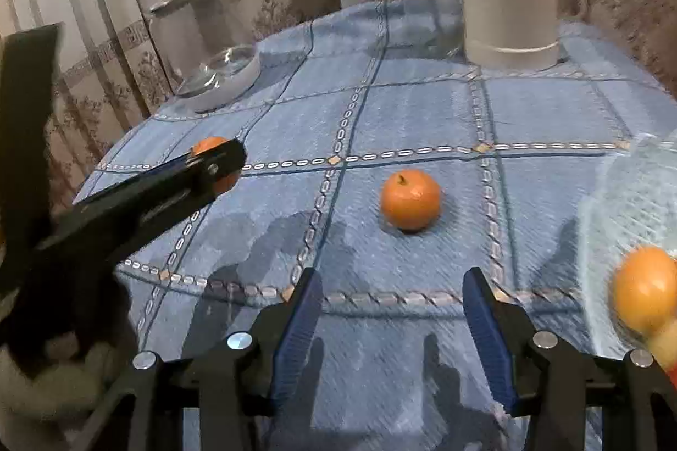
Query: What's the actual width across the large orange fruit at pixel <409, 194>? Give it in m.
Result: 0.038 metres
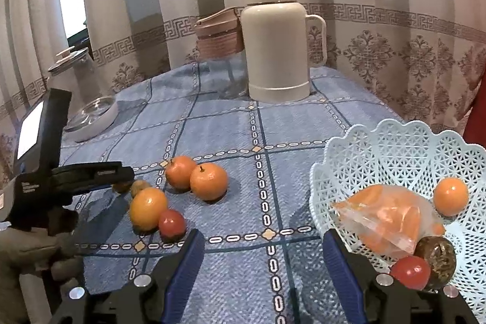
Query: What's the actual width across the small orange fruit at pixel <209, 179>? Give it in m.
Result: 0.039 metres
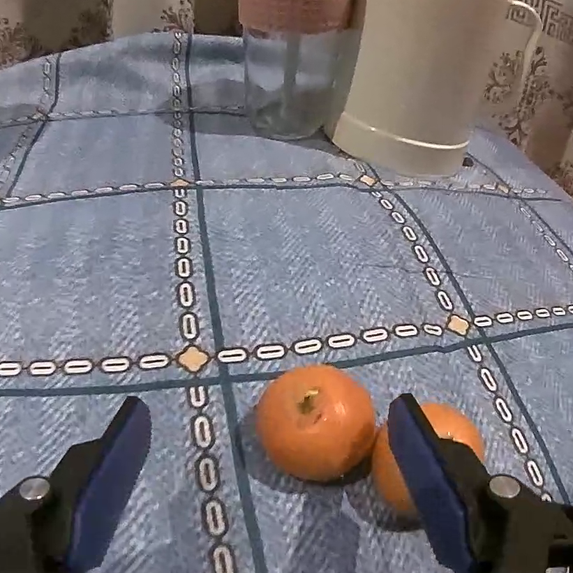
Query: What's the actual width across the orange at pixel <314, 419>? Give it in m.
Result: 0.038 metres
